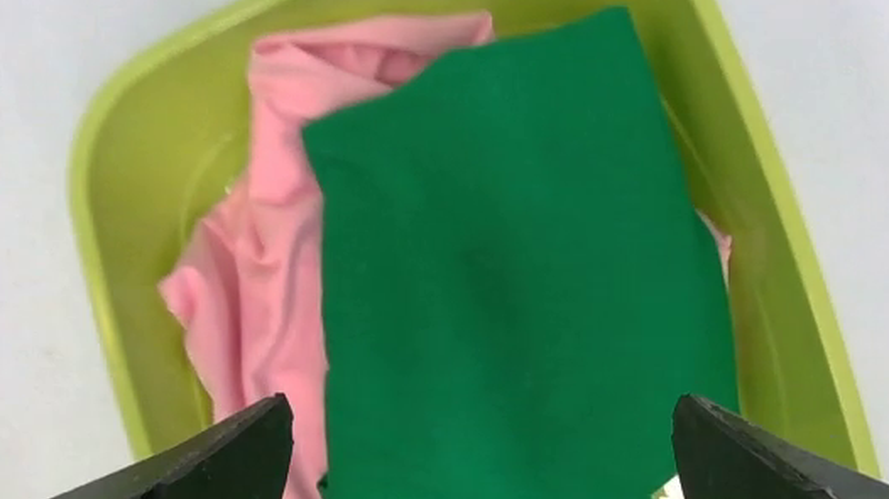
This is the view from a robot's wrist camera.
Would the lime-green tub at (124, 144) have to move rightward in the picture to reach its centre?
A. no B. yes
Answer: B.
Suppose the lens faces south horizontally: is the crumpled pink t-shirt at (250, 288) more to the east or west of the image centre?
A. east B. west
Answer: A.
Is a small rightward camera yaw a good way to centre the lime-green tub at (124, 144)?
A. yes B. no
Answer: B.
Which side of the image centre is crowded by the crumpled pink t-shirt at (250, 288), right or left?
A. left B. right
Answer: A.
